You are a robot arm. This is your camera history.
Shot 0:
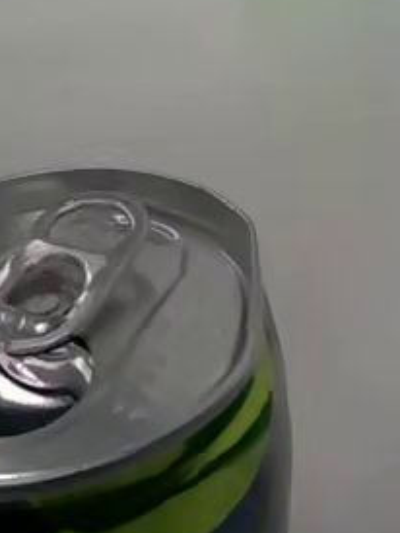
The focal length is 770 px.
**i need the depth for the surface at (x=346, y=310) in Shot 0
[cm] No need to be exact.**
23 cm

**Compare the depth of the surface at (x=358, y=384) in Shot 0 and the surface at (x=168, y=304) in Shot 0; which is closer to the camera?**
the surface at (x=168, y=304) in Shot 0

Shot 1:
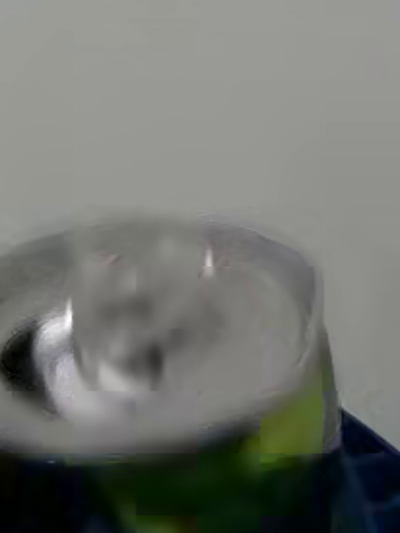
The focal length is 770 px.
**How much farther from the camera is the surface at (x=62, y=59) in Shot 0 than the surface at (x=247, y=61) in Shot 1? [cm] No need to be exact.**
7 cm

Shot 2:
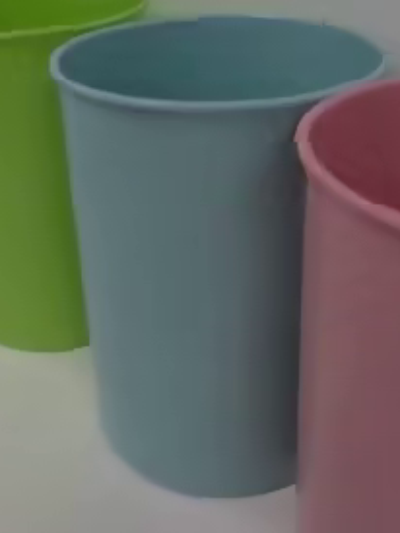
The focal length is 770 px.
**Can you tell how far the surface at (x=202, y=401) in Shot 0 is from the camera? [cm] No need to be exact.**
7 cm

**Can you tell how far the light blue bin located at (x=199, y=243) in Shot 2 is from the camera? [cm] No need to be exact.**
34 cm

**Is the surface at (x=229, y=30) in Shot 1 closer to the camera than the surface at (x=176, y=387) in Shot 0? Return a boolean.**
false

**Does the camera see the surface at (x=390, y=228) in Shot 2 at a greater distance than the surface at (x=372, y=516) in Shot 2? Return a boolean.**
false

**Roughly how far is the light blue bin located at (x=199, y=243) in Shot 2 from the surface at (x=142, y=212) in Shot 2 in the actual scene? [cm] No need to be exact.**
3 cm

